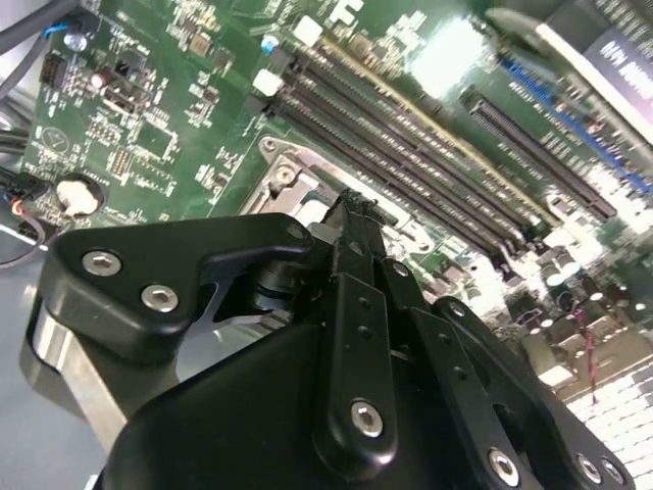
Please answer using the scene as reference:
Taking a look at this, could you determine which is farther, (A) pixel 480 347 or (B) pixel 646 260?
(B) pixel 646 260

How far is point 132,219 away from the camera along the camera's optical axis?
214mm

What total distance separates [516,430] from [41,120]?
22.1 cm

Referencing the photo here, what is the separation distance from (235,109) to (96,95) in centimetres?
6.2

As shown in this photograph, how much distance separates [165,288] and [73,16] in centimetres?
14.6

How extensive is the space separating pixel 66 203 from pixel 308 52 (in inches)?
5.65

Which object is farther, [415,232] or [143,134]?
[415,232]

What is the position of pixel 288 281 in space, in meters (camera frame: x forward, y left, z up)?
(0.107, 0.010, -0.010)

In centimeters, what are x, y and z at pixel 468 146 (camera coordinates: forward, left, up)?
(17.9, -6.4, 4.3)

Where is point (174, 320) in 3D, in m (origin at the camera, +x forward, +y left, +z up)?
(0.069, 0.025, -0.013)

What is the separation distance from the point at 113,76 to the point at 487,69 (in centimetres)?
15.2

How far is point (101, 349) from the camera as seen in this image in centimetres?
6.9

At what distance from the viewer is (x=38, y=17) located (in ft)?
0.438

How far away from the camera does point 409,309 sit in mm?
100

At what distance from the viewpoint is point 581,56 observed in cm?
9.4

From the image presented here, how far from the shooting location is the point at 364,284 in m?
0.099

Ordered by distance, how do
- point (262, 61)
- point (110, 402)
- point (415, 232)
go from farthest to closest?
point (415, 232), point (262, 61), point (110, 402)

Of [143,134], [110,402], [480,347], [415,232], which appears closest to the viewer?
[110,402]

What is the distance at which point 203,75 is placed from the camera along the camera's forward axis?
0.552 ft

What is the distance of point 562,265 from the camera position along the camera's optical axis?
0.676 ft

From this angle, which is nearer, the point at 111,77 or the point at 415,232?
the point at 111,77

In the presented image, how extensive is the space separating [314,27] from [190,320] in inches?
4.45

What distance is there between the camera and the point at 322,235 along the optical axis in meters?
0.127
